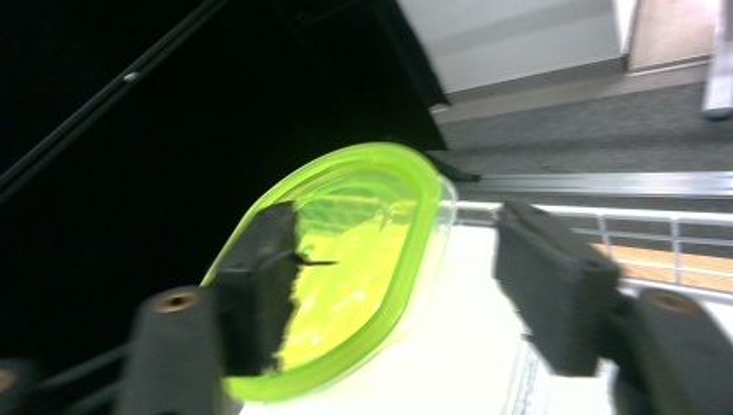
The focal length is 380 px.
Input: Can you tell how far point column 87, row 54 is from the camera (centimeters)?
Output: 86.5 cm
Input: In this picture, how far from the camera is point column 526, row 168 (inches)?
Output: 55.4 in
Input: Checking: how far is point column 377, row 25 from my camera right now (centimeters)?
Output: 115.9 cm
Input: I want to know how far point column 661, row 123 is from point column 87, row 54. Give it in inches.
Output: 65.4 in
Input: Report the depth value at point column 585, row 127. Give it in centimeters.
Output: 138.2 cm
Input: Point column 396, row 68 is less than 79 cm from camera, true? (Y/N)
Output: N
